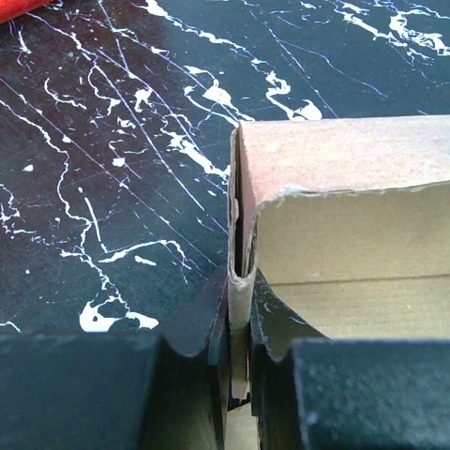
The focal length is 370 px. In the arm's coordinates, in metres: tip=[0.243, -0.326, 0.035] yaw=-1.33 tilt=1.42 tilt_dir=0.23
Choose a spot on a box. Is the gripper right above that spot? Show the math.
Box: pixel (393, 227)
Spot straight below the gripper: (238, 275)
Offset right in the image ≈ 0.062 m
Offset up in the image ≈ 0.019 m
Image right, in the arm's axes = (cos(yaw), sin(yaw)) = (cos(-1.33), sin(-1.33)) = (0.238, -0.971)
Image up, in the arm's axes = (-sin(yaw), cos(yaw)) = (0.971, 0.238)
Move = offset right × image right + offset up × image up = 0.062 × (0.238, -0.971) + 0.019 × (0.971, 0.238) = (0.033, -0.056) m
Target = tip + move = (0.243, -0.326) + (0.033, -0.056) = (0.276, -0.382) m
Length of the move = √(0.033² + (-0.056)²) = 0.065 m
Lined up (within 0.02 m)? 0.065 ≥ 0.02, so no
